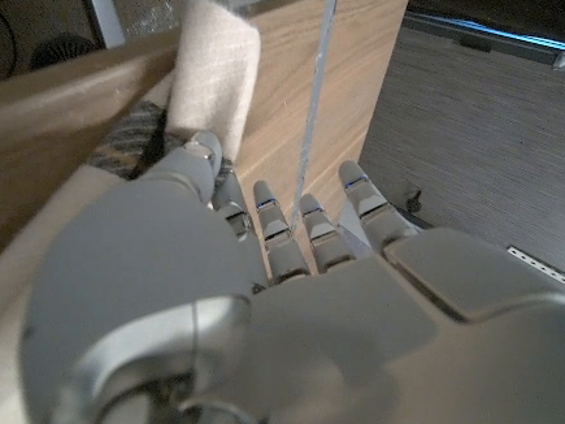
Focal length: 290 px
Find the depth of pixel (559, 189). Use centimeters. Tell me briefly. Along the camera's viewing axis, pixel (559, 189) is 138.5cm out.
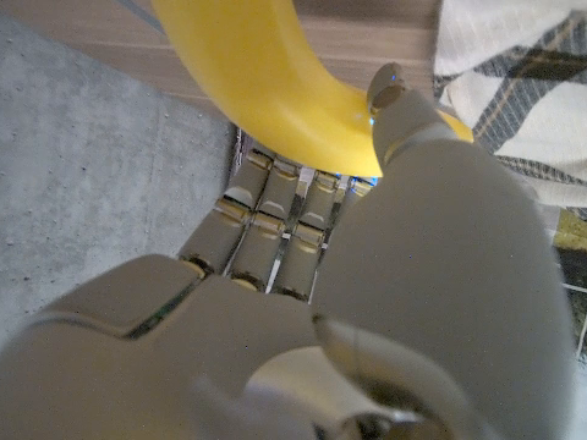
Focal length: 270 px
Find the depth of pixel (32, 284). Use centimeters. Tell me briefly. Along the camera's viewing axis, pixel (32, 284) is 42.5cm out.
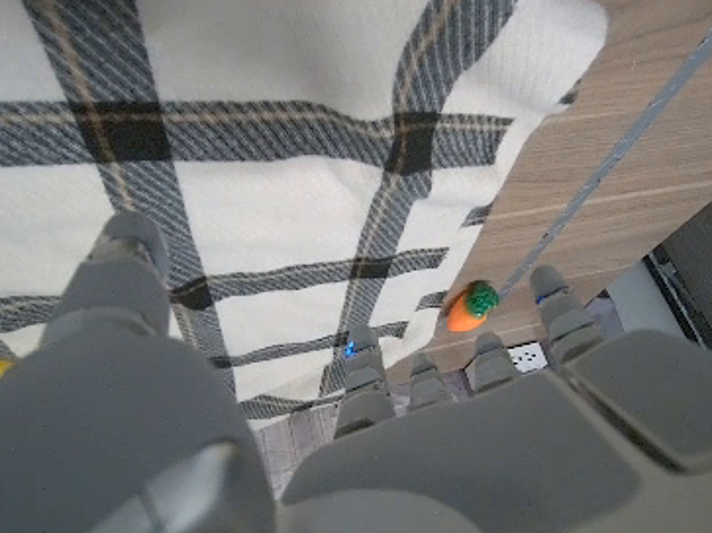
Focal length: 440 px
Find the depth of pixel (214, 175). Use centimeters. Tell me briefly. Along the camera's viewing axis, pixel (214, 175) is 26.1cm out.
